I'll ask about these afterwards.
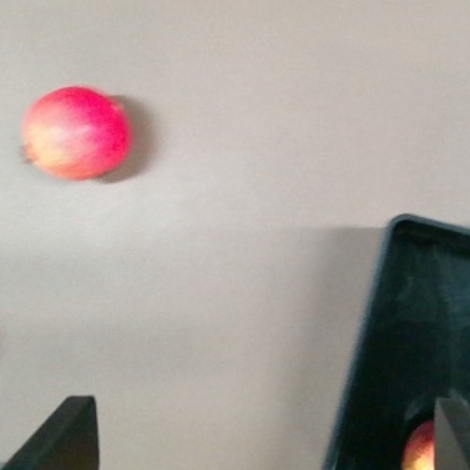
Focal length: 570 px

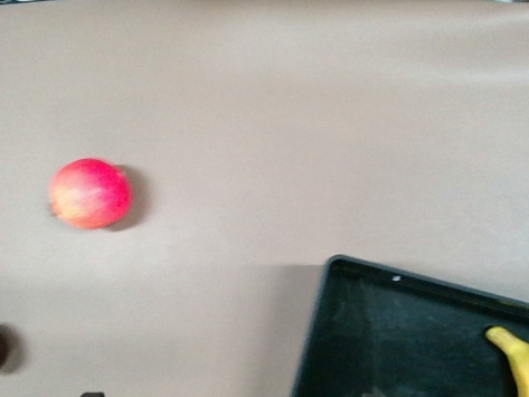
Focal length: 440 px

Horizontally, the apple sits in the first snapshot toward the left.
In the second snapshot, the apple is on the left.
